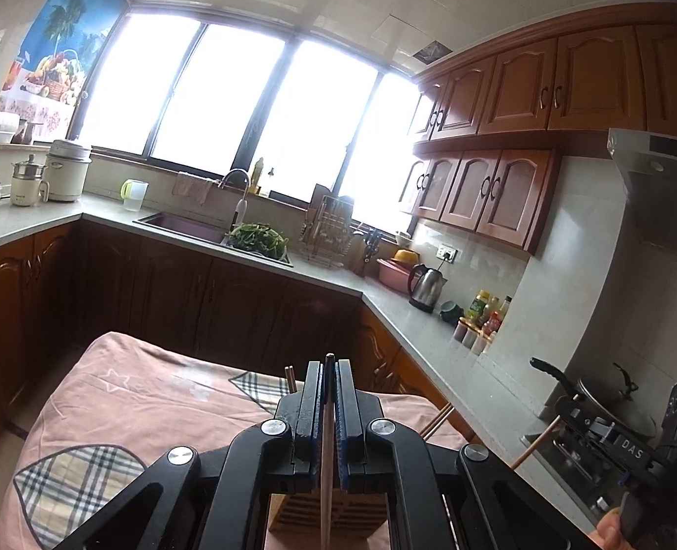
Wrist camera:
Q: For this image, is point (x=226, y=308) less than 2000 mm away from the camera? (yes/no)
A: yes
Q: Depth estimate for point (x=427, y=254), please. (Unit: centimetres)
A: ~201.7 cm
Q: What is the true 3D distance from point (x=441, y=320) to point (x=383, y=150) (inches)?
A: ~51.1 in
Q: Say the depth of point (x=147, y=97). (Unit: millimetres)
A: ~1510 mm
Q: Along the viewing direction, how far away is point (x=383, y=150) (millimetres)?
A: ~2076 mm
